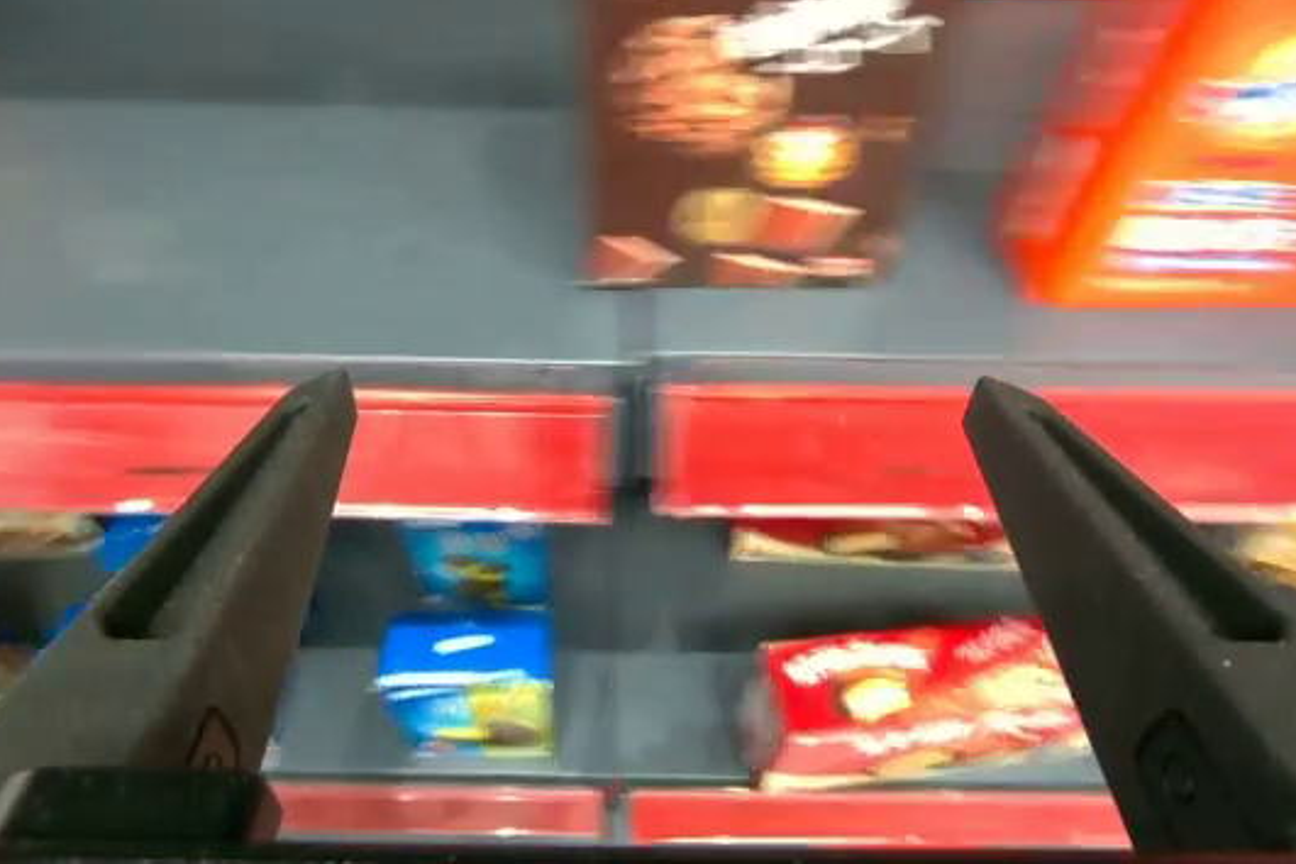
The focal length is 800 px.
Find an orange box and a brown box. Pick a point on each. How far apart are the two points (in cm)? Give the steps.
Orange box: at (1202, 196), depth: about 20.4 cm
Brown box: at (755, 79), depth: about 18.9 cm
Offset across the image: about 12.0 cm
Depth offset = 20.4 - 18.9 = 1.5 cm
Distance = sqrt(offset across the image^2 + depth offset^2) = sqrt(12.0^2 + 1.5^2) = 12.1 cm
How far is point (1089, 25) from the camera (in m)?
0.34
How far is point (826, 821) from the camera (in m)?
0.52
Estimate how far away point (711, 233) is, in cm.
22.3
